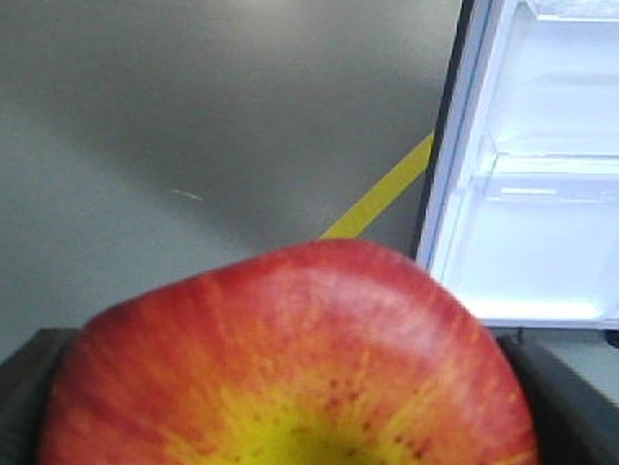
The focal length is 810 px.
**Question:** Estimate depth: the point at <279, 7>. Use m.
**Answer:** 2.19

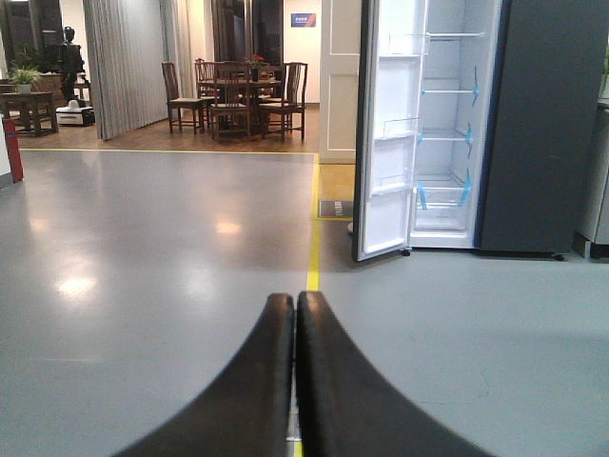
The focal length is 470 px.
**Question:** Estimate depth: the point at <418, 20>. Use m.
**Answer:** 2.15

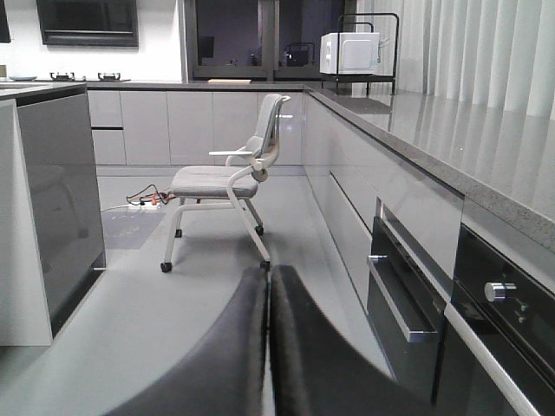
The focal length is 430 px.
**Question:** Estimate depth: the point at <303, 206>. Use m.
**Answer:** 3.12

